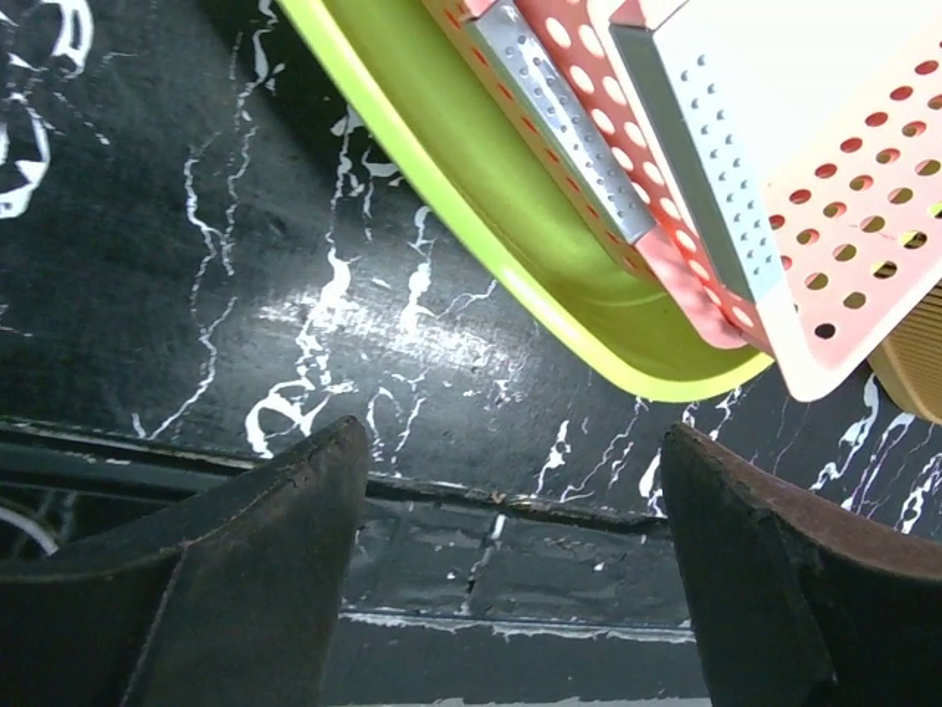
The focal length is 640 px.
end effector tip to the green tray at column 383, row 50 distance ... 150 millimeters
